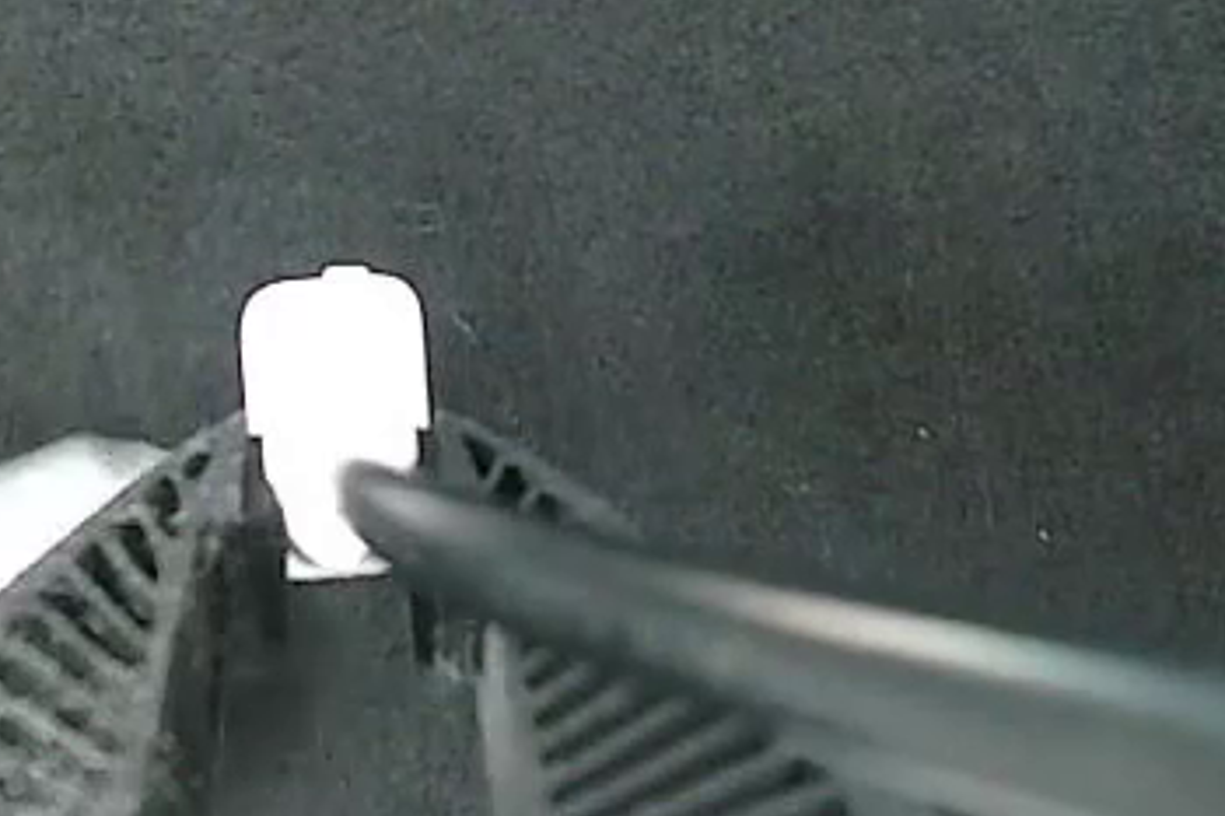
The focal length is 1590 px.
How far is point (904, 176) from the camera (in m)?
0.218
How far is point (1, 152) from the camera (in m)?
0.233
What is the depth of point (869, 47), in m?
0.224
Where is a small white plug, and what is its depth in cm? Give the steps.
Pixel: (334, 358)
Opposite edges: (246, 433), (430, 413)
Apparent size = sqrt((430 - 246)^2 + (433 - 413)^2) = 185 px
Real size ≈ 1.6 cm
Depth = focal length * real size / apparent size = 1590 * 1.6 / 185 = 13.8 cm
